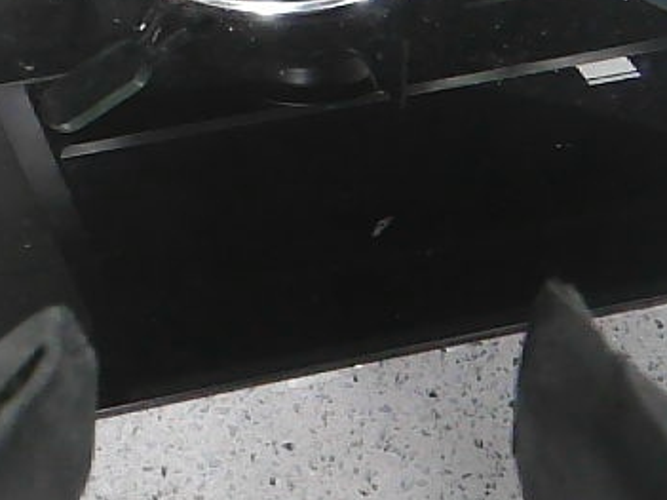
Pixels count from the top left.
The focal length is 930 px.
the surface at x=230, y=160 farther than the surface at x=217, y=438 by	50 mm.
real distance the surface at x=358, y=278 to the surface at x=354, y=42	107 mm.
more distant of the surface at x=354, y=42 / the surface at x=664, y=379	The surface at x=354, y=42.
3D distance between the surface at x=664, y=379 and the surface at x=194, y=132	184 mm.
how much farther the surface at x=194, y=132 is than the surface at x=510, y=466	62 mm.
